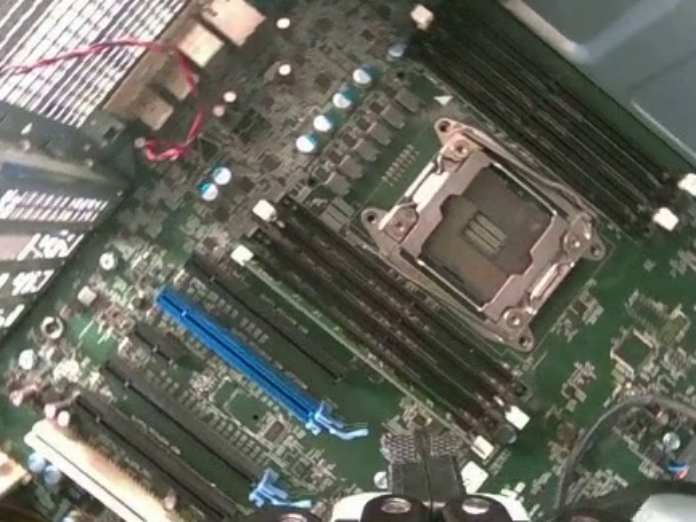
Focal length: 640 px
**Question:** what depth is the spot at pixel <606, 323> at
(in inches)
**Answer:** 11.9 in.

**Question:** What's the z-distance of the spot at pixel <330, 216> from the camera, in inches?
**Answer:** 11.9 in.

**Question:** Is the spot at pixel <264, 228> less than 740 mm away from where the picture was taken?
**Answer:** Yes.

